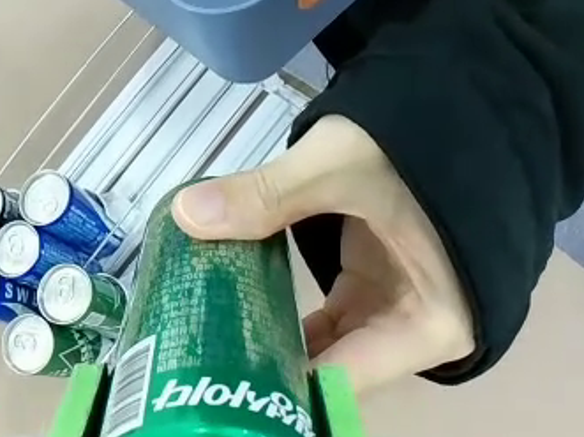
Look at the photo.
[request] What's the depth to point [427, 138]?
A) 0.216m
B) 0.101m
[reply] A)
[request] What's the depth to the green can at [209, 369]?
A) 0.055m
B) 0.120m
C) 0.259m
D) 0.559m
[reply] B)
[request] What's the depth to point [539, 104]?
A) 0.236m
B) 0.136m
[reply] A)
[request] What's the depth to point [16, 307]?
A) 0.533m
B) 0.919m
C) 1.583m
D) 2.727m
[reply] A)
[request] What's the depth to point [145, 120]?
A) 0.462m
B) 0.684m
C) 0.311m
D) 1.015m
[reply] B)
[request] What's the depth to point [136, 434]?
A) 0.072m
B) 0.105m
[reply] B)
